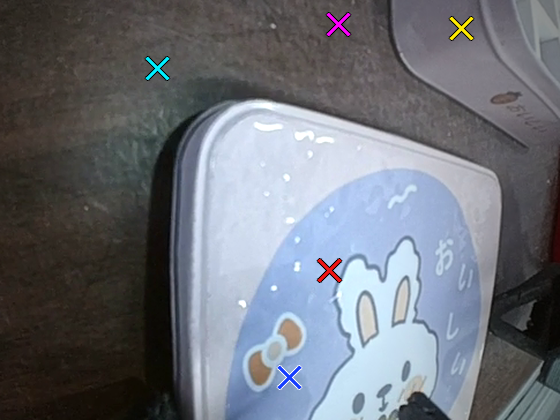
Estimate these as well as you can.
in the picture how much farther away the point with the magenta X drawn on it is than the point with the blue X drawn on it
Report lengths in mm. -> approximately 24 mm
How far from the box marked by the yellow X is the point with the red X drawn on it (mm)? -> approximately 104 mm
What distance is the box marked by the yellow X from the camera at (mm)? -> approximately 127 mm
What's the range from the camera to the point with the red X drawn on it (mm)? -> approximately 121 mm
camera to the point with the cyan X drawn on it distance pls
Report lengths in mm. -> approximately 99 mm
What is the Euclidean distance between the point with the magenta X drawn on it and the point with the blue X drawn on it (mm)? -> approximately 126 mm
